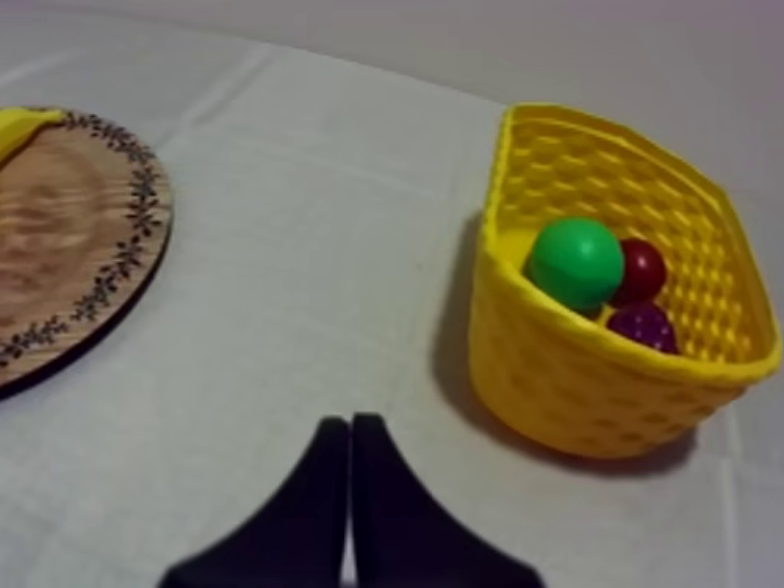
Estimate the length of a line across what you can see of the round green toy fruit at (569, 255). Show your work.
Physical size: about 6.0 cm
Endpoints: (540, 234), (616, 288)
Size in the image = sqrt((616 - 540)^2 + (288 - 234)^2) = 93 px
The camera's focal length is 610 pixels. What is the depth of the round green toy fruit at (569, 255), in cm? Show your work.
Distance from the camera = focal length * physical size / size in the image = 610 * 6.0 / 93 = 39.4 cm
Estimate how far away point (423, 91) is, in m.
0.594
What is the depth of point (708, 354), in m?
0.334
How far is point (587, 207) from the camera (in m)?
0.430
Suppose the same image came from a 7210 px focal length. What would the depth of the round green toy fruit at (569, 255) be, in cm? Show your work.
Distance from the camera = focal length * physical size / size in the image = 7210 * 6.0 / 93 = 465.2 cm
